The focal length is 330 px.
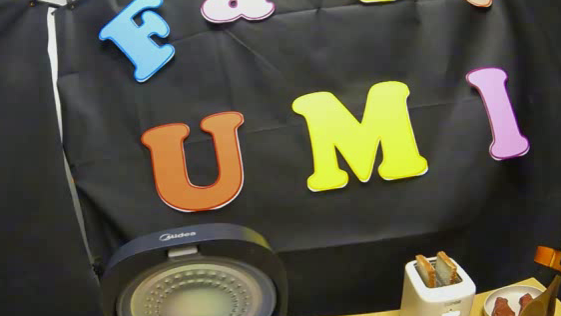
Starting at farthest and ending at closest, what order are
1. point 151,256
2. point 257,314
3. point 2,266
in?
1. point 2,266
2. point 257,314
3. point 151,256

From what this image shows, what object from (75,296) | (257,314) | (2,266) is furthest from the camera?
(75,296)

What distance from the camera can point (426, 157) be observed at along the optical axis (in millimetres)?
786

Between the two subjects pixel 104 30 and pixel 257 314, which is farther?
pixel 104 30

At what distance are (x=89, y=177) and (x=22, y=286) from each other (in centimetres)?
45.1

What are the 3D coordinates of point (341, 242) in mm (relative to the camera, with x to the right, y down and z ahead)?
(166, 235, 785)

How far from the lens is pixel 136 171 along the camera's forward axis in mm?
879

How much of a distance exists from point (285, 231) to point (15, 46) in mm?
1081

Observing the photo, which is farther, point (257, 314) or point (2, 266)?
point (2, 266)

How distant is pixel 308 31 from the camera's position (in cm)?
84.9

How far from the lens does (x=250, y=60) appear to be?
87.3 centimetres

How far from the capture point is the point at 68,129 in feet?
2.912

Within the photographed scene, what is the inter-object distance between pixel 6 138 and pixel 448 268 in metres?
1.146

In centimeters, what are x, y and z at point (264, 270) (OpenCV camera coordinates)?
(-1.2, 12.9, 30.9)

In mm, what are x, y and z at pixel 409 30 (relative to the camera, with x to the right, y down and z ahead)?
(400, -410, 804)

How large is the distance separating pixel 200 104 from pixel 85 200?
515mm

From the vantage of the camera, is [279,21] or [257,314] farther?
[279,21]

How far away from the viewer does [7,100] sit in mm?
685

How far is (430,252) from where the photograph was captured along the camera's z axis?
76.1 centimetres

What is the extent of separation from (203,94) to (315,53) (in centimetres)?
34.6

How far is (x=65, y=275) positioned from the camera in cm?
75.2

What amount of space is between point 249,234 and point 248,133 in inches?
22.70

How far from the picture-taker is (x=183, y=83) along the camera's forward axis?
885 millimetres
